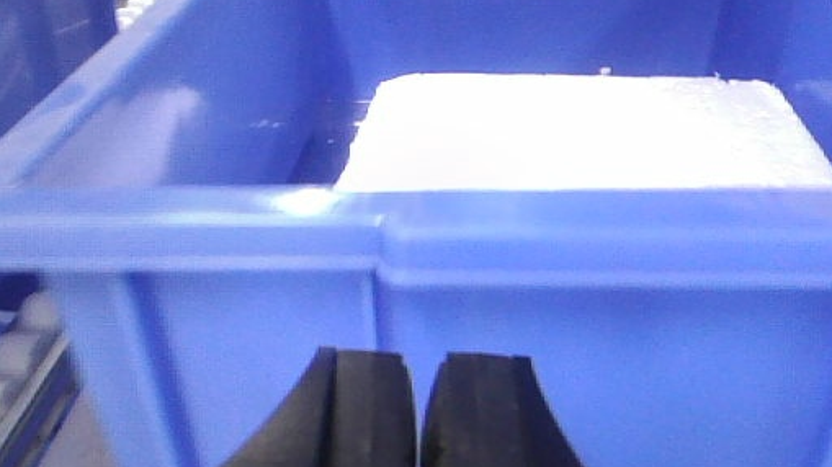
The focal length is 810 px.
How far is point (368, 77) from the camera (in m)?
0.67
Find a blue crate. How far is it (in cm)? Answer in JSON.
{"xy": [435, 283], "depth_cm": 19.2}
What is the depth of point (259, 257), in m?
0.20
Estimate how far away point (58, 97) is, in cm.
26.1
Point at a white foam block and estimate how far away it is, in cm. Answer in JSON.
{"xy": [589, 136], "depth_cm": 43.2}
